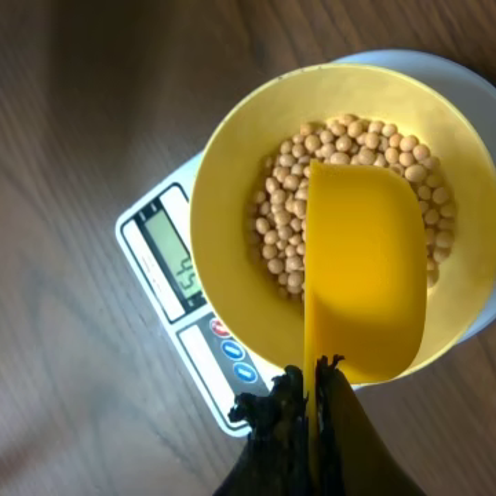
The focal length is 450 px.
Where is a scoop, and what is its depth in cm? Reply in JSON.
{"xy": [365, 239], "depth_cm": 11.3}
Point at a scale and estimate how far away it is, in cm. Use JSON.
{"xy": [228, 371], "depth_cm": 25.8}
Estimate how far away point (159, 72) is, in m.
0.269
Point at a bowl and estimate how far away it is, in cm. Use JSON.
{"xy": [320, 91], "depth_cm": 17.3}
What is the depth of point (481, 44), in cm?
21.8
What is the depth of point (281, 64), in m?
0.247
